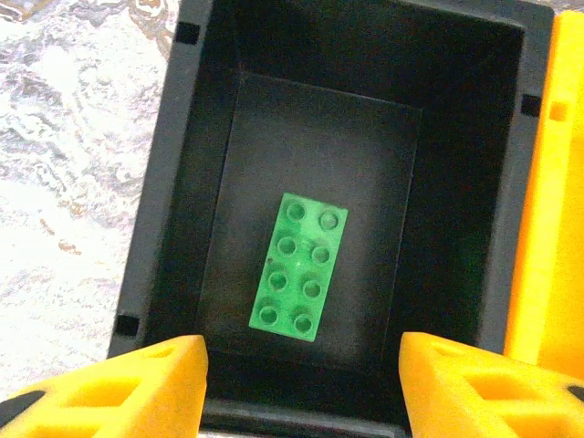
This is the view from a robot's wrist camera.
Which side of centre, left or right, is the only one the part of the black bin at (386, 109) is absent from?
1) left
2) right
1

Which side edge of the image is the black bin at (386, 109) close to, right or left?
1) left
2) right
2

